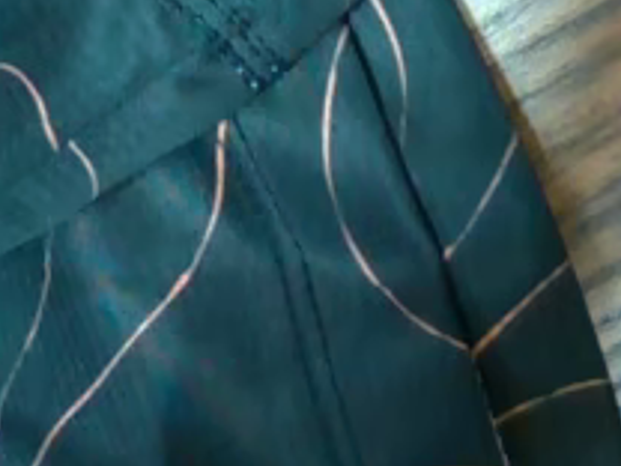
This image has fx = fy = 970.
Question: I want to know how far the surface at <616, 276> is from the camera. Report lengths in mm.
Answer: 126

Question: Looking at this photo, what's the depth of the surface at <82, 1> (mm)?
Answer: 120

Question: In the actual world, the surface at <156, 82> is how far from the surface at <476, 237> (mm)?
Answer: 45

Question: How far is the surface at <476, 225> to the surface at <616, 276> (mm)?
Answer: 20

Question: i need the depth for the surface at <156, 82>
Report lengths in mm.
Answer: 124

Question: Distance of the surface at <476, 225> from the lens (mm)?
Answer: 124

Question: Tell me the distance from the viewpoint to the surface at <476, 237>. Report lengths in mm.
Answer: 125

